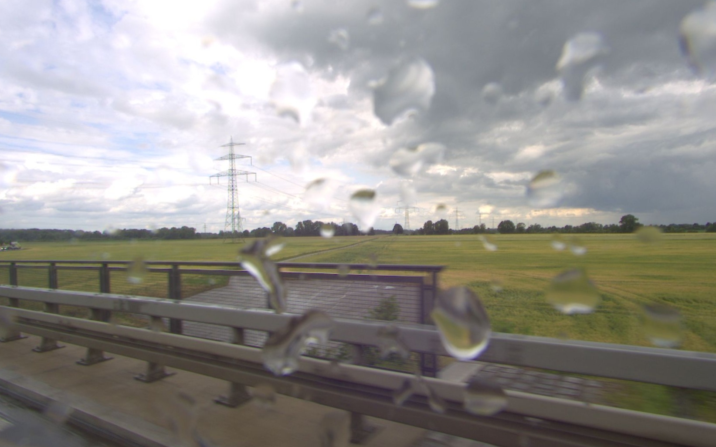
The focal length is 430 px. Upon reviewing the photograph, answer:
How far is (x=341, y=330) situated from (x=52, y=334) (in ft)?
76.0

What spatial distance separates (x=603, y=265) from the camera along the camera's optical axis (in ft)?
198

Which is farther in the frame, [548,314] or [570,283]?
[570,283]

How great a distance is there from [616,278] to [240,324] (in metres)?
38.7

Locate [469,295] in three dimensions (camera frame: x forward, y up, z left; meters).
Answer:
(34.16, -5.65, -9.03)

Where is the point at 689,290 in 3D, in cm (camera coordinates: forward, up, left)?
(3520, -548, -2805)

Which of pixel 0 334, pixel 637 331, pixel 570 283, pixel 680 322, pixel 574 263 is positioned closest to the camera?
pixel 0 334

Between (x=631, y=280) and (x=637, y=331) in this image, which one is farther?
(x=631, y=280)

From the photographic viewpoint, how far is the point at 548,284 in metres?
40.3

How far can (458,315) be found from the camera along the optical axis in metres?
25.7

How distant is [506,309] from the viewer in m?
27.3

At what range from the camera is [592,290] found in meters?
35.2

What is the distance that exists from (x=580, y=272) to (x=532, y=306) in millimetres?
26635

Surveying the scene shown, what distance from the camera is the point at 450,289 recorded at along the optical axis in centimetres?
4023

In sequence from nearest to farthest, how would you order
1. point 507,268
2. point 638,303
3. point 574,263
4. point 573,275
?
point 638,303
point 573,275
point 507,268
point 574,263

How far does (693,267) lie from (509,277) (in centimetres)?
2844

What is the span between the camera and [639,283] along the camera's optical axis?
132ft

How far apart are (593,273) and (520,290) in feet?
62.0

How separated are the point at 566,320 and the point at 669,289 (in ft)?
63.9

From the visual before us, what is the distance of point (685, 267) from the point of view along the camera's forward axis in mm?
55412

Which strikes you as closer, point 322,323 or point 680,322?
point 680,322

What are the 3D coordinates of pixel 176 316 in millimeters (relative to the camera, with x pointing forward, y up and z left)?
(4301, -898, 1818)

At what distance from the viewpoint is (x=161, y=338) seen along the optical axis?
25.3 m
